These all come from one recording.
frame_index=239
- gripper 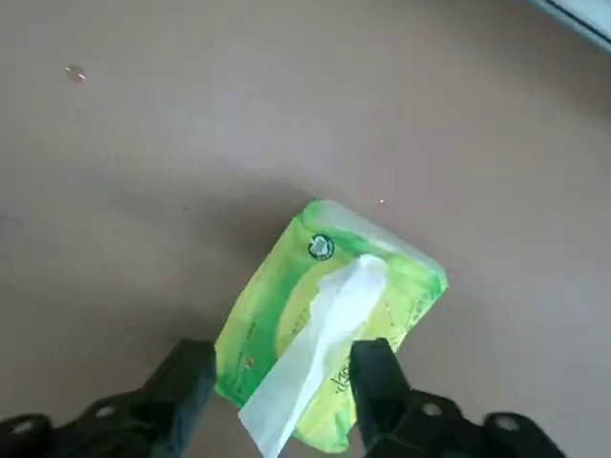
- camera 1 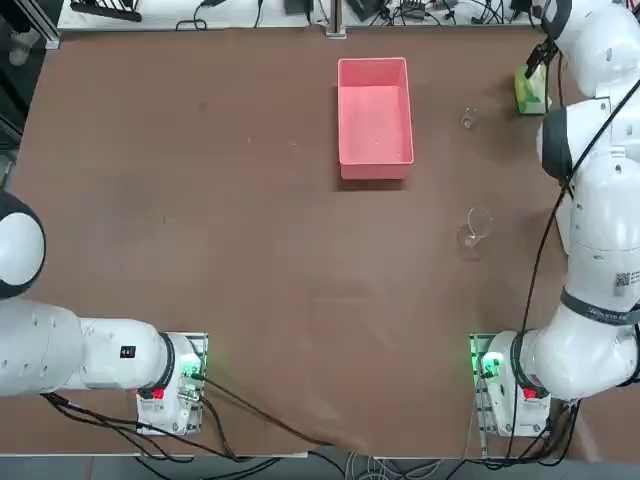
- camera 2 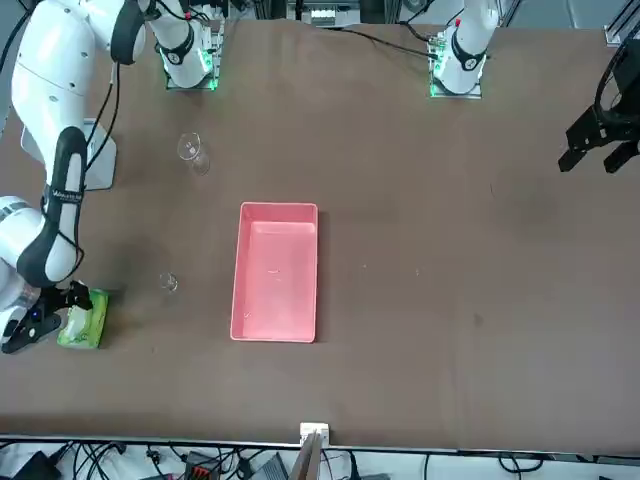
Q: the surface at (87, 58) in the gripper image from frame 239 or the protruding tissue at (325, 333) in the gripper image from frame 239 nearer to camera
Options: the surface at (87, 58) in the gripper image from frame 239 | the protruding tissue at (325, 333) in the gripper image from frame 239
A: the protruding tissue at (325, 333) in the gripper image from frame 239
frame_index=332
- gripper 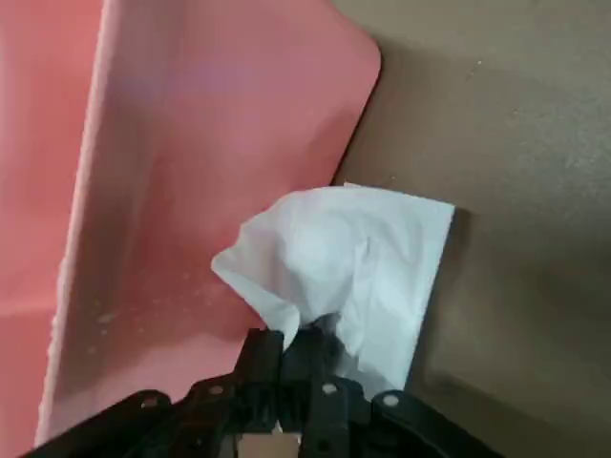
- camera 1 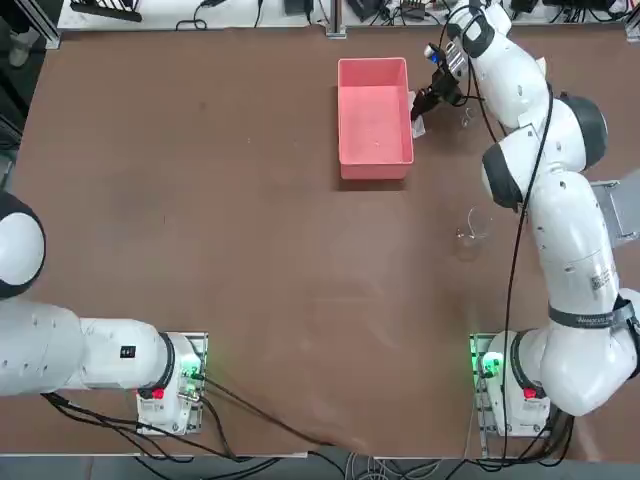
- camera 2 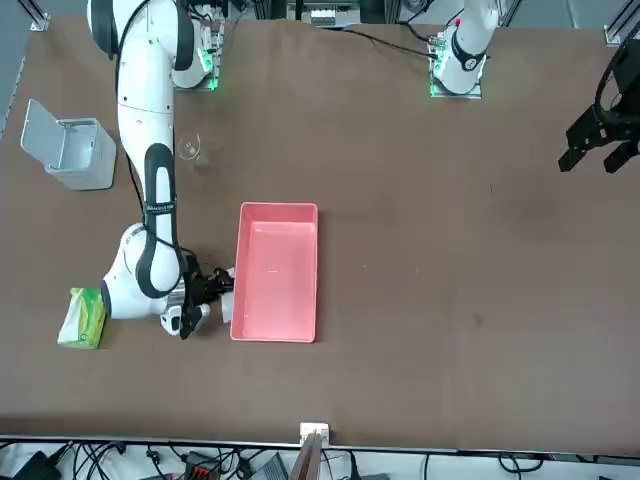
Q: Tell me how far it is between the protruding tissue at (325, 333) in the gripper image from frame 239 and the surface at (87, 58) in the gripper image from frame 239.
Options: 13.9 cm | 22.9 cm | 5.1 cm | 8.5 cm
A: 22.9 cm
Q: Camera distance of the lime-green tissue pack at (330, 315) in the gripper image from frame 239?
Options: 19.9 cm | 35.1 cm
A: 19.9 cm
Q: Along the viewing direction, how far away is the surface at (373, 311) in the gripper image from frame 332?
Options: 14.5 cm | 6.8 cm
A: 14.5 cm
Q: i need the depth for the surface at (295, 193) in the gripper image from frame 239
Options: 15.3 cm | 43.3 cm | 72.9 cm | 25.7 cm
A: 25.7 cm
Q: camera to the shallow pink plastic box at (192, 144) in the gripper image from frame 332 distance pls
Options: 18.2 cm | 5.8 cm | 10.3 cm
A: 10.3 cm
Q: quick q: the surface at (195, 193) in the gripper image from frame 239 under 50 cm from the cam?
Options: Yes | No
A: Yes
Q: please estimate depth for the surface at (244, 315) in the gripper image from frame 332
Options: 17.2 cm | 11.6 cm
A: 17.2 cm
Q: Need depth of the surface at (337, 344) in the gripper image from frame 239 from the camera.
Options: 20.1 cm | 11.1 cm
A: 20.1 cm
